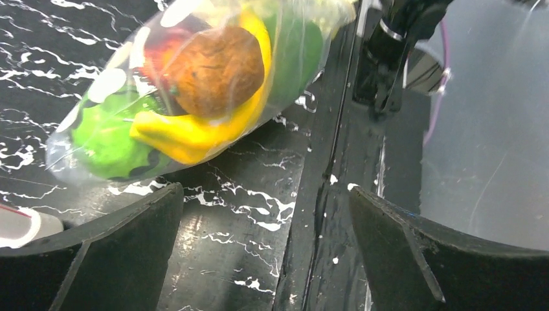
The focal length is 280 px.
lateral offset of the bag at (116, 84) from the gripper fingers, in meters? 0.10 meters to the left
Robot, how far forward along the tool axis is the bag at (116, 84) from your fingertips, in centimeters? ~8 centimeters
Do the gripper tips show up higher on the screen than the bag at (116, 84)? no
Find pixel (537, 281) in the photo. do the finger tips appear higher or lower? higher
